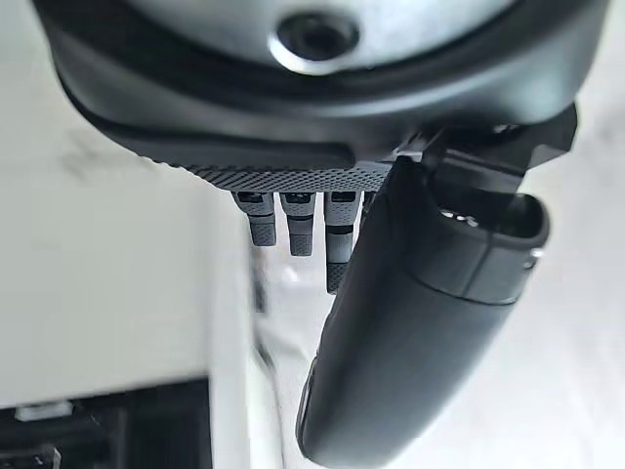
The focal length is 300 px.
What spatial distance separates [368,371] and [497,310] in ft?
0.13

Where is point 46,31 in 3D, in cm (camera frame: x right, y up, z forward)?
(-4.6, 3.5, 4.7)

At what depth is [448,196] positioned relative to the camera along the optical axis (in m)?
0.06

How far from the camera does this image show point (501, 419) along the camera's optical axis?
2.576ft

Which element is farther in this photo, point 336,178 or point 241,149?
point 336,178

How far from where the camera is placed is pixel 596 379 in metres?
0.83

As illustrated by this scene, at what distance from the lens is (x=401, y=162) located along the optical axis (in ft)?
0.22

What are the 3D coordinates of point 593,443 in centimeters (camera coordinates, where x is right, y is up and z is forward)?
(71.1, -52.3, 76.7)

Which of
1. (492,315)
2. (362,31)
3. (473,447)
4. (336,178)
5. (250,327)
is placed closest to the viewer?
(362,31)

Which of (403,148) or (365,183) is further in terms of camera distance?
(365,183)

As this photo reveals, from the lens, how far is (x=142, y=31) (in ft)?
0.15

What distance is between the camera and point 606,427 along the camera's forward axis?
78.3cm

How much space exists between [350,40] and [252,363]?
395 millimetres

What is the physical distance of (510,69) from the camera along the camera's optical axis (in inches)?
1.87

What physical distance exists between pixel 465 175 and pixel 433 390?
2.35 inches

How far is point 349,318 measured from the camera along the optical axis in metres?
0.08

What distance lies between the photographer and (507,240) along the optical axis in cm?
5.7

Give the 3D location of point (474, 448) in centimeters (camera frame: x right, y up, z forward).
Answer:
(37.9, -51.8, 75.4)

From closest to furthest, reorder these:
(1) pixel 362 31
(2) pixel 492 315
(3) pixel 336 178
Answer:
(1) pixel 362 31 < (2) pixel 492 315 < (3) pixel 336 178

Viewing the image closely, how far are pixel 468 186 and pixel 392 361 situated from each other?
0.05m

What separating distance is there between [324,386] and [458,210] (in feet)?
0.23

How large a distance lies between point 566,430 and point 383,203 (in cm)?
107.5
